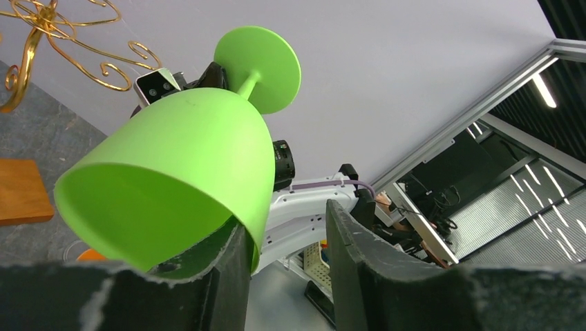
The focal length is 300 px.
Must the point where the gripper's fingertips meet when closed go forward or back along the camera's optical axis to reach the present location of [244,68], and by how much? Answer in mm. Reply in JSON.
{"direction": "forward", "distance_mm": 93}

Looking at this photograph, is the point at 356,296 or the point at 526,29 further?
the point at 526,29

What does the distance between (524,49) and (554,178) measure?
13.741ft

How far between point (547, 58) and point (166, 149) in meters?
0.904

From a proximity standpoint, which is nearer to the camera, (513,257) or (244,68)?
(244,68)

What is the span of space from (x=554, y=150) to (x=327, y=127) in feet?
14.982

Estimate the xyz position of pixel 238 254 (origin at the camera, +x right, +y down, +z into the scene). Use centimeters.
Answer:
(-1.8, 2.6, 8.8)

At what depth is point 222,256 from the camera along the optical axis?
0.077 m

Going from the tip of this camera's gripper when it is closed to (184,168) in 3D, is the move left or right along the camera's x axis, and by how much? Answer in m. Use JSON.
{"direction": "left", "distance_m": 0.040}

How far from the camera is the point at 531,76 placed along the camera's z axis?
2.363ft

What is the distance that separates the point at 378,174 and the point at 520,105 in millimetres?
4322

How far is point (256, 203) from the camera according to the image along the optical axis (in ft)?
0.425

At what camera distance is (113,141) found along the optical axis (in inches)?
4.84

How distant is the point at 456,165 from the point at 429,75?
341 mm

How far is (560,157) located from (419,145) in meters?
4.319

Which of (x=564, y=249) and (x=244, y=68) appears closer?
(x=244, y=68)

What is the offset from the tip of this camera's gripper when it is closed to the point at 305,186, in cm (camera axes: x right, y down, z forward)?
(1.4, 1.4, 34.1)

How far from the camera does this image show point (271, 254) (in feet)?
1.835

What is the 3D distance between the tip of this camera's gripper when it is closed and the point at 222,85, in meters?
0.143

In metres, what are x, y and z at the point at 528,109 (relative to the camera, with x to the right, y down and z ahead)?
(3.077, -0.752, 3.932)

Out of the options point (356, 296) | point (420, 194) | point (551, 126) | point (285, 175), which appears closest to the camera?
point (356, 296)

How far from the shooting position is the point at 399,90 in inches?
29.69

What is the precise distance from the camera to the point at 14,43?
66.9 centimetres

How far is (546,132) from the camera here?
3908mm

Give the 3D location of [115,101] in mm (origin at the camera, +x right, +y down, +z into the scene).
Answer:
(-449, -162, 731)

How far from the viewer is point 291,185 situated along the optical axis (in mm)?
478

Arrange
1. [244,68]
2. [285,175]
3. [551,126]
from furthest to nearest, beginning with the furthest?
[551,126] → [285,175] → [244,68]
